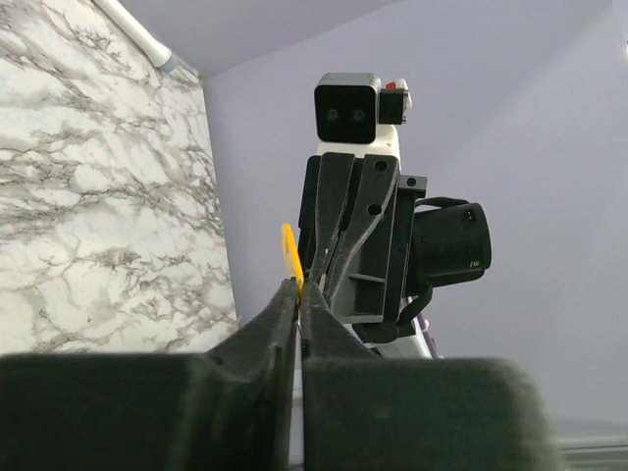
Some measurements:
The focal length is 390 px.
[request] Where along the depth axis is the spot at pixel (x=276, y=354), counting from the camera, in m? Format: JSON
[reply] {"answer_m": 0.079}
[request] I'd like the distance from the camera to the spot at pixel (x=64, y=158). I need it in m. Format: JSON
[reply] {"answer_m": 0.582}
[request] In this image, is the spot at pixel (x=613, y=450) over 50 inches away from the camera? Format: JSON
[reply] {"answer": false}
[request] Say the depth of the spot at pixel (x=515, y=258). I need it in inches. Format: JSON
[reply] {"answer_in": 31.7}
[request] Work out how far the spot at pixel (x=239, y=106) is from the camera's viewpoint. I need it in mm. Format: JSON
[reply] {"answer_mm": 1047}
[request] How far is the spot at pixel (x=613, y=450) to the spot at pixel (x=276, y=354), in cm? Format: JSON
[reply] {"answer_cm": 91.9}
